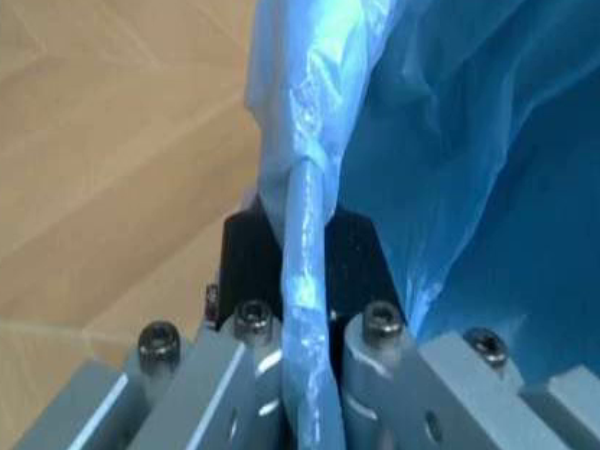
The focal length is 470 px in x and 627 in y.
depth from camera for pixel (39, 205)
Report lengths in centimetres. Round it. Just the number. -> 60
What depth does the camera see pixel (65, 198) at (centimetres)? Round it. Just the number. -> 61
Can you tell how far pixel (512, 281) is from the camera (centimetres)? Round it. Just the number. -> 23
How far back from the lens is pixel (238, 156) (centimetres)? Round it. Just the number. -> 69
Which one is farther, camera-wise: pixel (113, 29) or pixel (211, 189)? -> pixel (113, 29)
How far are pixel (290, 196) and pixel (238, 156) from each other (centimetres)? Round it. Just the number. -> 60
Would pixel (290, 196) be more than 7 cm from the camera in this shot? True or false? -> true
